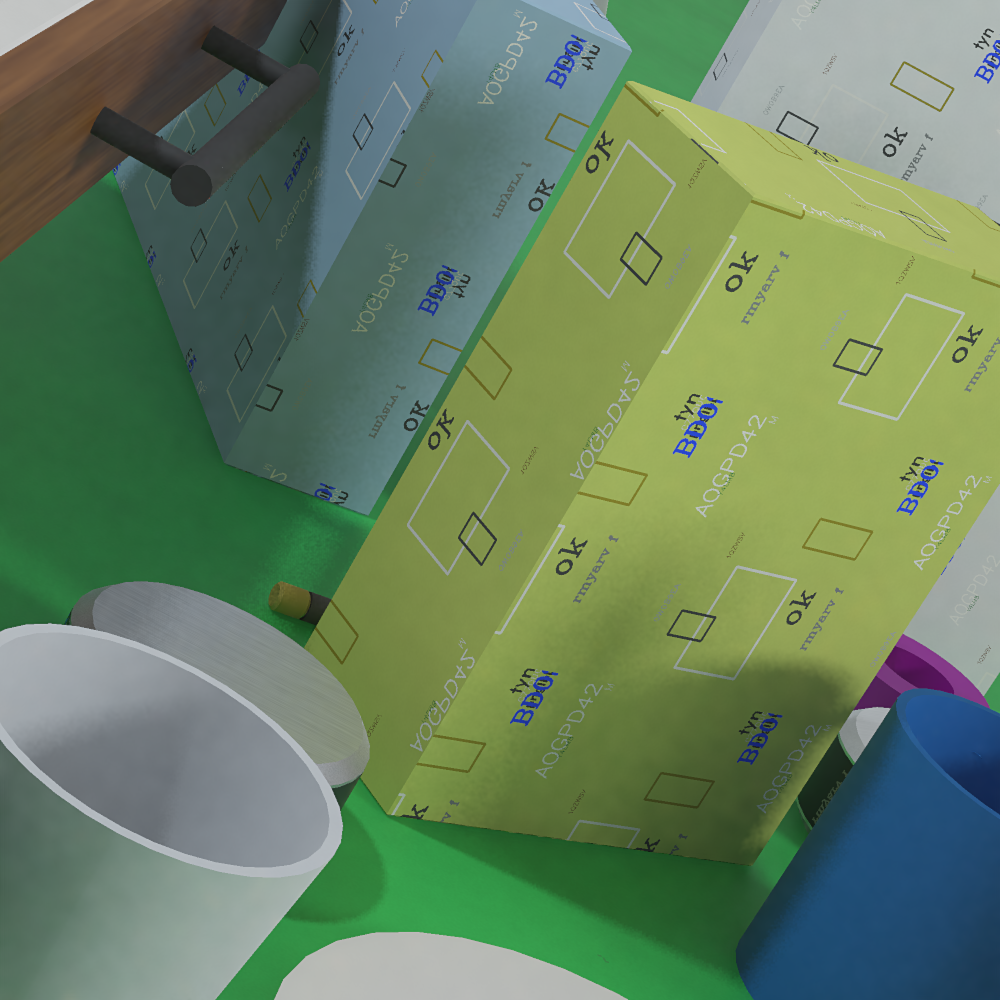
The camera sees the point at x=540, y=917 at a depth of eighty-four centimetres.
In this image, the depth of the mug at x=894, y=870 is roughly eighty-three centimetres.
The box at x=677, y=493 sits eighty-three centimetres from the camera.
In camera coordinates, the point at x=373, y=776 has a depth of eighty-five centimetres.
Seen from the camera, the point at x=790, y=94 lies at a depth of one hundred nine centimetres.
The point at x=54, y=625 is at a depth of sixty-four centimetres.
In this photo, of the point at x=271, y=67 and the point at x=250, y=84, the more distant one is the point at x=250, y=84.
